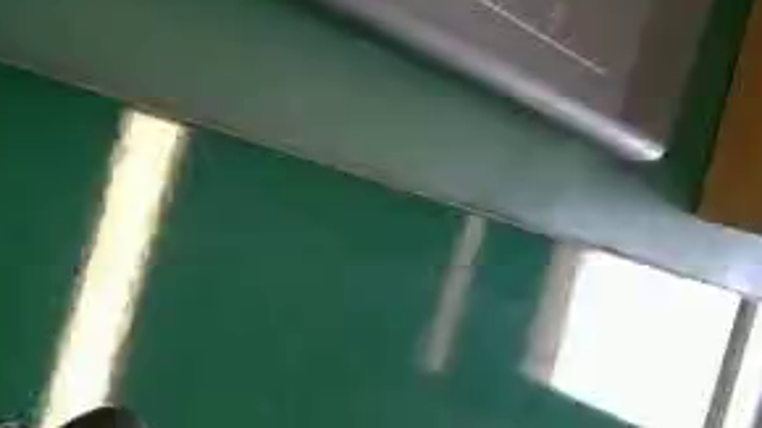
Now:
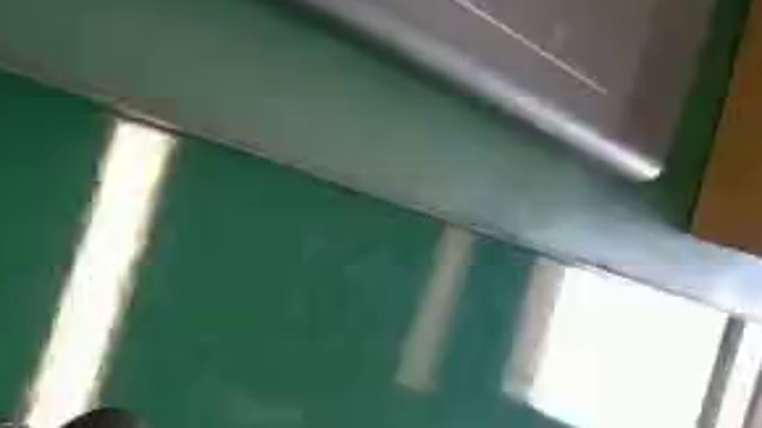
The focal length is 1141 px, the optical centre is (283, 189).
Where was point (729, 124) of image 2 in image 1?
[737, 105]
